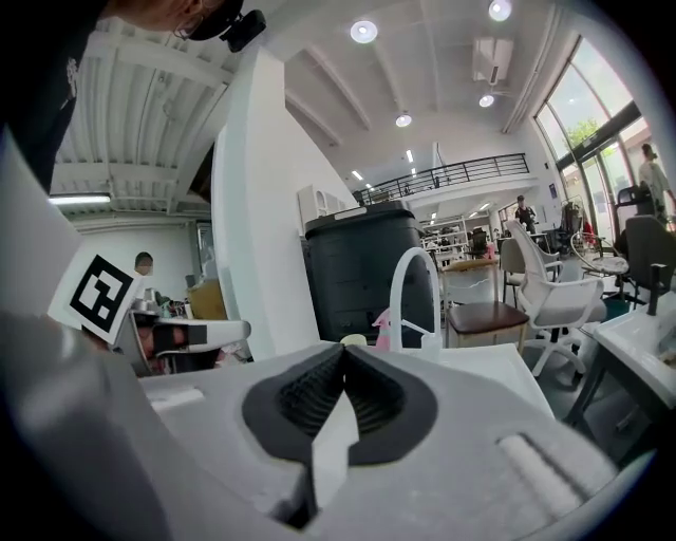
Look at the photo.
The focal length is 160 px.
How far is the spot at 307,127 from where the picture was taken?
~159.9 in
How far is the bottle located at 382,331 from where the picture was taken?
~16.6 in
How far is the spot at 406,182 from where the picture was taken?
~199.8 in
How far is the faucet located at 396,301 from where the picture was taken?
~9.0 in
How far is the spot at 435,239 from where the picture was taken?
~189.0 in
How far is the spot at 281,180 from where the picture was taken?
~24.7 in
